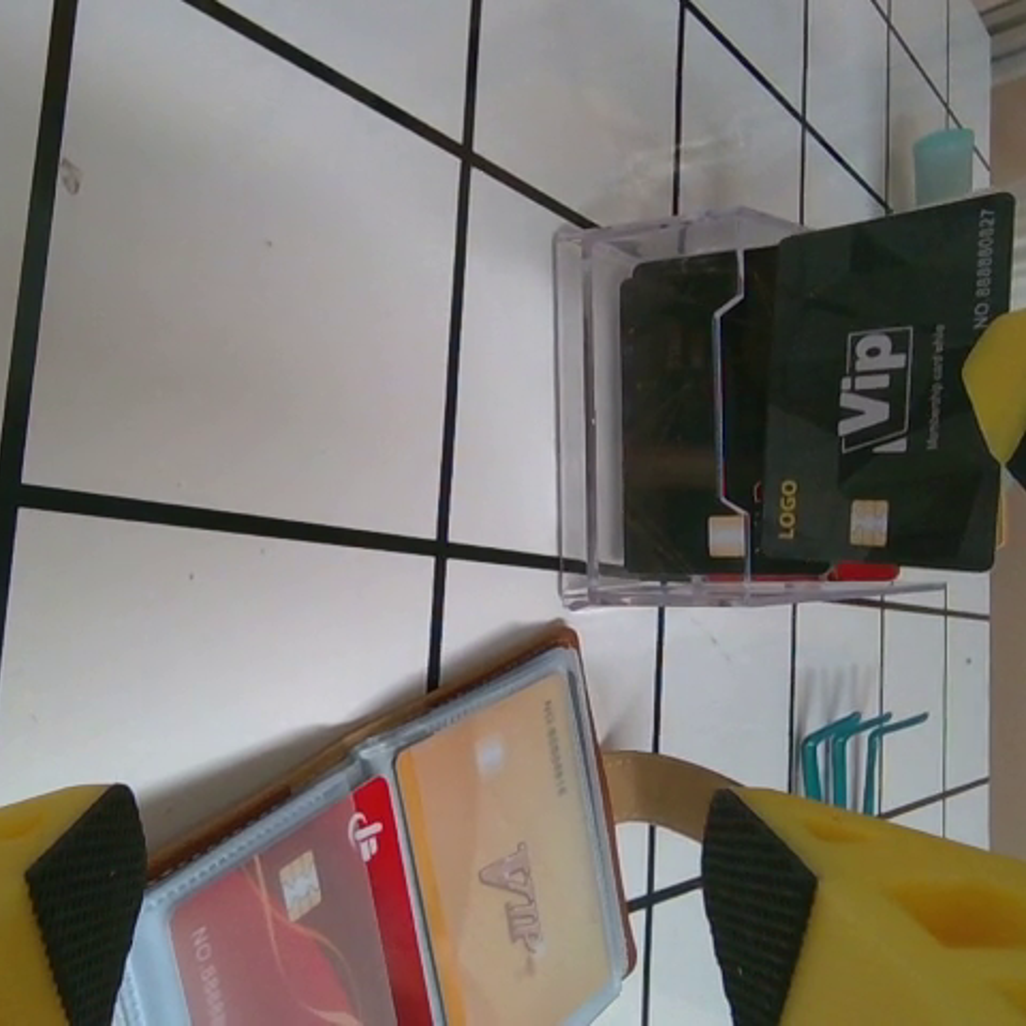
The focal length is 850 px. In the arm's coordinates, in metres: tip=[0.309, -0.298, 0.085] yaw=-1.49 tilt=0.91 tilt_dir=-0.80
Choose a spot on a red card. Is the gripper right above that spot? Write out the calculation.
Red card: at (276, 930)
Where the gripper would land: (116, 732)
Gap right in the image ≈ 0.024 m
Gap up in the image ≈ -0.037 m
Image right, in the arm's axes = (cos(yaw), sin(yaw)) = (cos(-1.49), sin(-1.49)) = (0.081, -0.997)
Image up, in the arm's axes = (-sin(yaw), cos(yaw)) = (0.997, 0.081)
Move = gap right * image right + gap up * image up = 0.024 * (0.081, -0.997) + (-0.037) * (0.997, 0.081) = (-0.035, -0.027) m
Target = tip + move = (0.309, -0.298) + (-0.035, -0.027) = (0.274, -0.325) m
Distance to move = sqrt((-0.035)^2 + (-0.027)^2) = 0.044 m
Lined up (within 0.02 m)? 0.044 >= 0.02, so no
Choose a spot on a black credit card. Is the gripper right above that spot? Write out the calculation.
Black credit card: at (896, 385)
Where the gripper would land: (116, 732)
Gap right in the image ≈ 0.153 m
Gap up in the image ≈ 0.072 m
Image right, in the arm's axes = (cos(yaw), sin(yaw)) = (cos(-1.49), sin(-1.49)) = (0.081, -0.997)
Image up, in the arm's axes = (-sin(yaw), cos(yaw)) = (0.997, 0.081)
Move = gap right * image right + gap up * image up = 0.153 * (0.081, -0.997) + 0.072 * (0.997, 0.081) = (0.084, -0.147) m
Target = tip + move = (0.309, -0.298) + (0.084, -0.147) = (0.393, -0.445) m
Distance to move = sqrt(0.084^2 + (-0.147)^2) = 0.169 m
Lined up (within 0.02 m)? 0.169 >= 0.02, so no
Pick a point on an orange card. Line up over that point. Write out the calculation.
Orange card: at (511, 845)
Where the gripper would land: (116, 732)
Gap right in the image ≈ 0.091 m
Gap up in the image ≈ -0.036 m
Image right, in the arm's axes = (cos(yaw), sin(yaw)) = (cos(-1.49), sin(-1.49)) = (0.081, -0.997)
Image up, in the arm's axes = (-sin(yaw), cos(yaw)) = (0.997, 0.081)
Move = gap right * image right + gap up * image up = 0.091 * (0.081, -0.997) + (-0.036) * (0.997, 0.081) = (-0.029, -0.094) m
Target = tip + move = (0.309, -0.298) + (-0.029, -0.094) = (0.280, -0.392) m
Distance to move = sqrt((-0.029)^2 + (-0.094)^2) = 0.098 m
Lined up to begin with (within 0.02 m)? 0.098 >= 0.02, so no
